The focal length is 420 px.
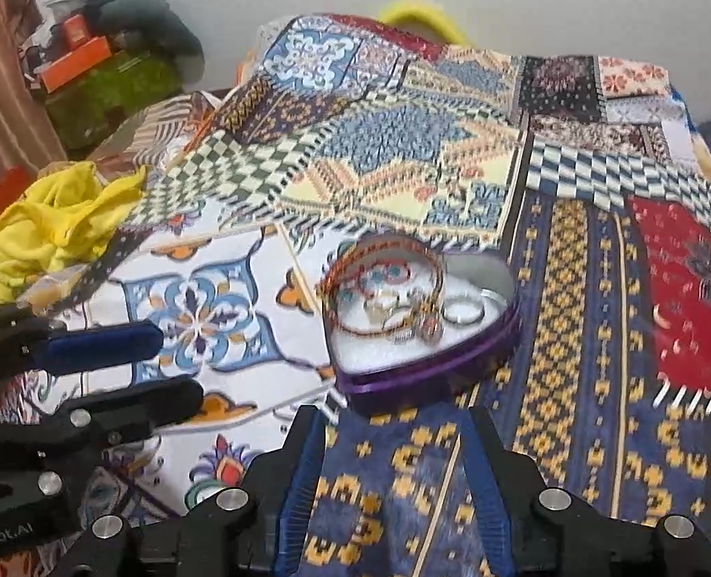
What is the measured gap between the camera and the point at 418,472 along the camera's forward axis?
6.62 inches

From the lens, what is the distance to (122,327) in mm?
159

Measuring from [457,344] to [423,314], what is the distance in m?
0.034

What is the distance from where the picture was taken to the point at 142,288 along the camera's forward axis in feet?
0.831

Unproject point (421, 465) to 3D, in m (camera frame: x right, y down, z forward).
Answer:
(0.028, 0.076, 0.170)

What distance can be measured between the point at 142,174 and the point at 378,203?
564 mm

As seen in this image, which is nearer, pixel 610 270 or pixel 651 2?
pixel 610 270

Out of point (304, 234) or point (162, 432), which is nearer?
point (162, 432)

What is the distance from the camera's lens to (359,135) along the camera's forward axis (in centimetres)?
36.4

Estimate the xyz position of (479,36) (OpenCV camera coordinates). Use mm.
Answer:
(387, -836, 1176)

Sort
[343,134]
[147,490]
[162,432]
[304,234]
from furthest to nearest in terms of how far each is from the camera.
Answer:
1. [343,134]
2. [304,234]
3. [162,432]
4. [147,490]

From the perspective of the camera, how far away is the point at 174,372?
219 millimetres

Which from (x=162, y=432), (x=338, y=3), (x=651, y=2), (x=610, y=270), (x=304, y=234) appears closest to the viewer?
(x=162, y=432)

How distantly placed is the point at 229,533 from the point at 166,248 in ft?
0.818

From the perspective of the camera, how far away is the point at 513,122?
1.718 ft

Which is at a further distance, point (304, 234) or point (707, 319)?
point (304, 234)

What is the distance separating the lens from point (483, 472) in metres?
0.090

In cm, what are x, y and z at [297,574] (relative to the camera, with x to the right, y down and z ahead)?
(-2.6, 11.6, 14.4)

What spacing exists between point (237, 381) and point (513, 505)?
176 mm

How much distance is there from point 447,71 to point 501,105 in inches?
4.50

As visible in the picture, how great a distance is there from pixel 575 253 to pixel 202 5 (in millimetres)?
1748

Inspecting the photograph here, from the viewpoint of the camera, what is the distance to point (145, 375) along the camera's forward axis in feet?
0.695

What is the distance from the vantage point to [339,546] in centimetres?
15.1
